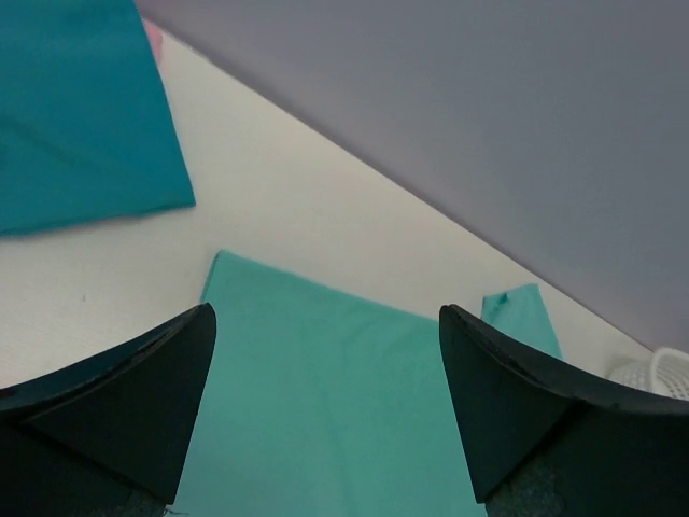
> how far away is the surface at <359, 37> from the camera in this shot
0.414 m
> How far apart, point to point, are the surface at <66, 159> and the surface at <164, 249>?
0.110 m
> Say which is more distant from the camera: the surface at <126, 92> or the surface at <321, 410>.
the surface at <321, 410>
> At what distance from the camera does the surface at <315, 95> appear?
0.496 m
> What's the 3D distance the surface at <321, 410> to the surface at <359, 37>?
0.377 m
> At what distance from the camera does the surface at <66, 159> appear?
0.337 m
